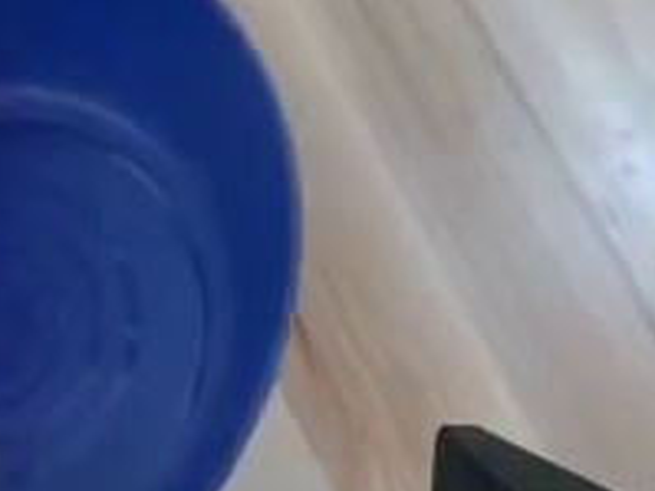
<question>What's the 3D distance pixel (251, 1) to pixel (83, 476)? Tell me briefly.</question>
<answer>Around 5.3in, point to point.</answer>
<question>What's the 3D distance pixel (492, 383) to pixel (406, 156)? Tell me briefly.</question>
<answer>Around 2.1in, point to point.</answer>
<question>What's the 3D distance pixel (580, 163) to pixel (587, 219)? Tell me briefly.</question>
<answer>Around 0.5in, point to point.</answer>
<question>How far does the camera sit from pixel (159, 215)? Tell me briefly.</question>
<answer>About 6.9in from the camera.</answer>
